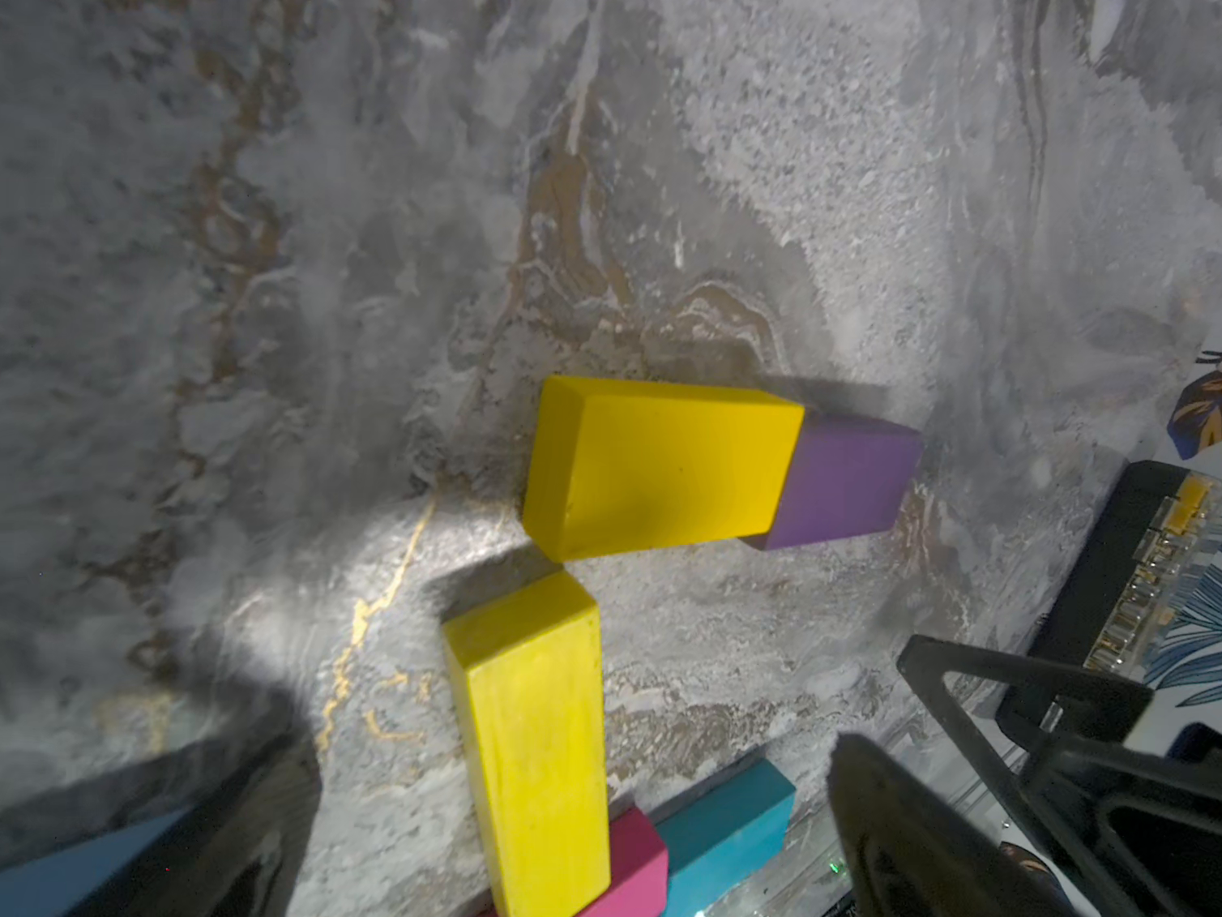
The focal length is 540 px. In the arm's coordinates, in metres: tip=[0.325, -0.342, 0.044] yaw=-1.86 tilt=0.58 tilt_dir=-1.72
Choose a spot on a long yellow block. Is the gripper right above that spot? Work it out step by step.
Long yellow block: pixel (522, 650)
Spot straight below the gripper: (529, 707)
Error right in the image ≈ -0.001 m
Error up in the image ≈ 0.013 m
Image right, in the arm's axes = (cos(yaw), sin(yaw)) = (cos(-1.86), sin(-1.86)) = (-0.285, -0.958)
Image up, in the arm's axes = (-sin(yaw), cos(yaw)) = (0.958, -0.285)
Move = error right · image right + error up · image up = -0.001 · (-0.285, -0.958) + 0.013 · (0.958, -0.285) = (0.013, -0.003) m
Target = tip + move = (0.325, -0.342) + (0.013, -0.003) = (0.338, -0.345) m
Length of the move = √(0.013² + (-0.003)²) = 0.013 m
Lined up (within 0.02 m)? 0.013 < 0.02, so yes
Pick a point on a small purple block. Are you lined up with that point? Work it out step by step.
Small purple block: pixel (852, 464)
Spot straight below the gripper: (529, 707)
Error right in the image ≈ 0.094 m
Error up in the image ≈ 0.028 m
Image right, in the arm's axes = (cos(yaw), sin(yaw)) = (cos(-1.86), sin(-1.86)) = (-0.285, -0.958)
Image up, in the arm's axes = (-sin(yaw), cos(yaw)) = (0.958, -0.285)
Move = error right · image right + error up · image up = 0.094 · (-0.285, -0.958) + 0.028 · (0.958, -0.285) = (0.000, -0.098) m
Target = tip + move = (0.325, -0.342) + (0.000, -0.098) = (0.325, -0.440) m
Length of the move = √(0.000² + (-0.098)²) = 0.098 m
Lined up (within 0.02 m)? 0.098 ≥ 0.02, so no
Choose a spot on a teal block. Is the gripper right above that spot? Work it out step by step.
Teal block: pixel (722, 836)
Spot straight below the gripper: (529, 707)
Error right in the image ≈ 0.067 m
Error up in the image ≈ -0.088 m
Image right, in the arm's axes = (cos(yaw), sin(yaw)) = (cos(-1.86), sin(-1.86)) = (-0.285, -0.958)
Image up, in the arm's axes = (-sin(yaw), cos(yaw)) = (0.958, -0.285)
Move = error right · image right + error up · image up = 0.067 · (-0.285, -0.958) + (-0.088) · (0.958, -0.285) = (-0.103, -0.039) m
Target = tip + move = (0.325, -0.342) + (-0.103, -0.039) = (0.222, -0.381) m
Length of the move = √((-0.103)² + (-0.039)²) = 0.110 m
Lined up (within 0.02 m)? 0.110 ≥ 0.02, so no
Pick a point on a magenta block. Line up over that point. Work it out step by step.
Magenta block: pixel (630, 903)
Spot straight below the gripper: (529, 707)
Error right in the image ≈ 0.028 m
Error up in the image ≈ -0.083 m
Image right, in the arm's axes = (cos(yaw), sin(yaw)) = (cos(-1.86), sin(-1.86)) = (-0.285, -0.958)
Image up, in the arm's axes = (-sin(yaw), cos(yaw)) = (0.958, -0.285)
Move = error right · image right + error up · image up = 0.028 · (-0.285, -0.958) + (-0.083) · (0.958, -0.285) = (-0.087, -0.003) m
Target = tip + move = (0.325, -0.342) + (-0.087, -0.003) = (0.238, -0.345) m
Length of the move = √((-0.087)² + (-0.003)²) = 0.087 m
Lined up to begin with (within 0.02 m)? 0.087 ≥ 0.02, so no
